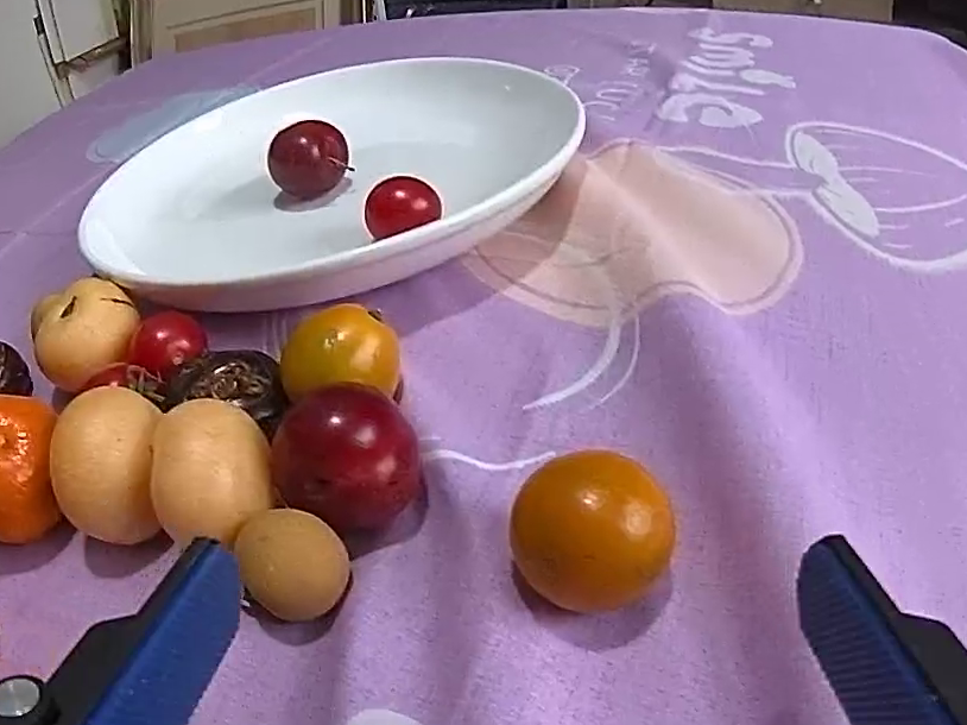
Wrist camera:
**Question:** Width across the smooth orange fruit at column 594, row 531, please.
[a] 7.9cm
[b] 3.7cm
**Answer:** [b]

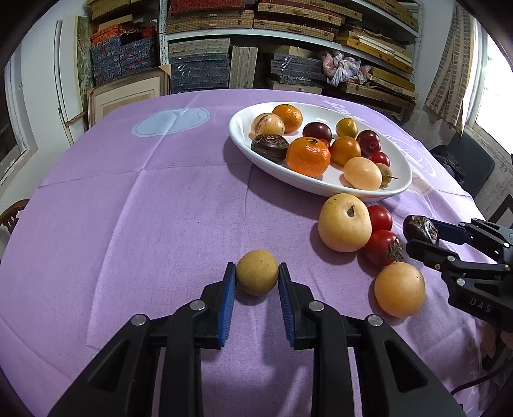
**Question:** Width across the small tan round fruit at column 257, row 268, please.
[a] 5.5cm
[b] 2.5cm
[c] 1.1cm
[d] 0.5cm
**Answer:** [b]

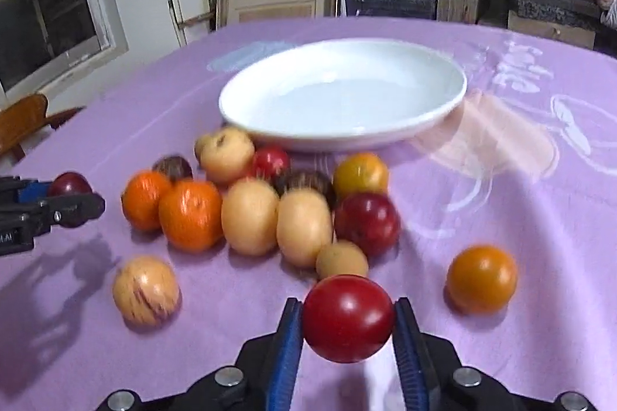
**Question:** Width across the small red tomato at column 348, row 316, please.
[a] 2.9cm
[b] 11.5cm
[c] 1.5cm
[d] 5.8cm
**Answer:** [a]

